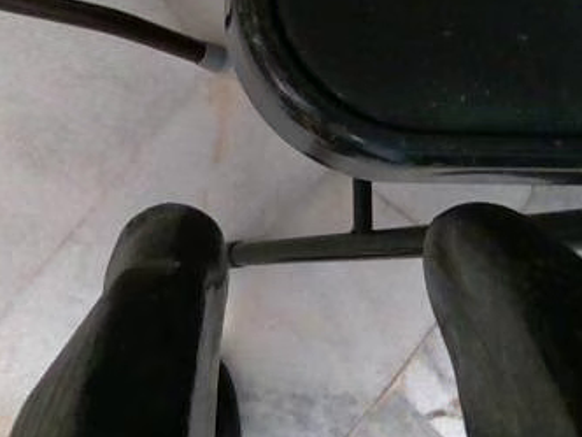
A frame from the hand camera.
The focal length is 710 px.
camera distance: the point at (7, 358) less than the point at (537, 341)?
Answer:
no
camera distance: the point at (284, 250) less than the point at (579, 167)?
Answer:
no
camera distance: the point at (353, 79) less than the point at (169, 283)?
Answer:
no
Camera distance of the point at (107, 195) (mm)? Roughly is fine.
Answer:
646 millimeters
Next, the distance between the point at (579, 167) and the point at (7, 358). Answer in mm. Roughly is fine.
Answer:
533 millimeters
